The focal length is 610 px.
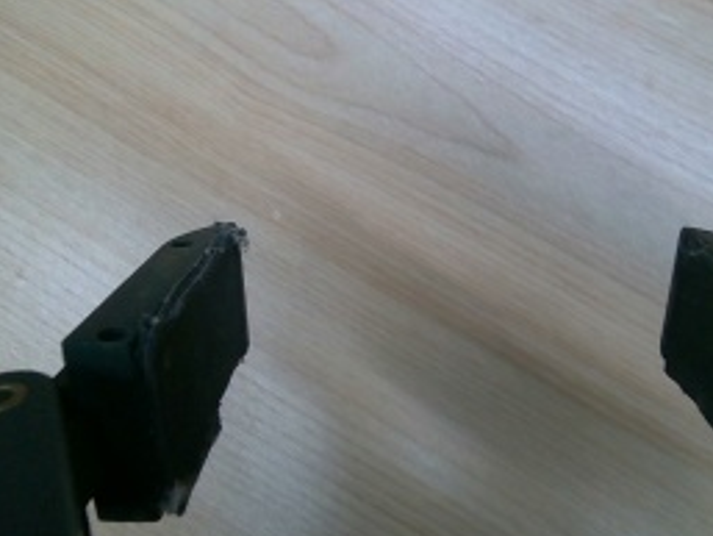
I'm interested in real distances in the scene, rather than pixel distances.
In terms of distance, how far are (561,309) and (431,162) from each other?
0.044 meters

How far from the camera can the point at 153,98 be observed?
0.147 m

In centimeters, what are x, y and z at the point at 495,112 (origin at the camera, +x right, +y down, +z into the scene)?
(3.2, -3.6, 13.5)

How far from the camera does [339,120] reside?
14.0 centimetres

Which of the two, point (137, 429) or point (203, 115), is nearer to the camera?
point (137, 429)

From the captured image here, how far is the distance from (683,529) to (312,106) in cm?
12.3

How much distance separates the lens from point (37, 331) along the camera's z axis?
0.479ft

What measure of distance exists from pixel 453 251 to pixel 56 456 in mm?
92

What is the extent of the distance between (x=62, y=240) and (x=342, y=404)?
77 millimetres

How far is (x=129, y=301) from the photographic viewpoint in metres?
0.075

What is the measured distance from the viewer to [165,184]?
145mm

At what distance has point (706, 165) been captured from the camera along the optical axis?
0.419ft

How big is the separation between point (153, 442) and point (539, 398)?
8.6cm

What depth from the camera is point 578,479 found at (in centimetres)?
12.7

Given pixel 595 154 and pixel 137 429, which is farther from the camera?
pixel 595 154

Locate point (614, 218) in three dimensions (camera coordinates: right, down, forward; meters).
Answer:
(0.057, -0.011, 0.130)

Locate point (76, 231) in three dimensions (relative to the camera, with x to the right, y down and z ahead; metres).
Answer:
(-0.066, -0.009, 0.147)

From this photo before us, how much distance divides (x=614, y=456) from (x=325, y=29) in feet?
0.383

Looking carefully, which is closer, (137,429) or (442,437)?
(137,429)

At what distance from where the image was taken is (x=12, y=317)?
147mm

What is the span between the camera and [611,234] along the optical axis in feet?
0.425
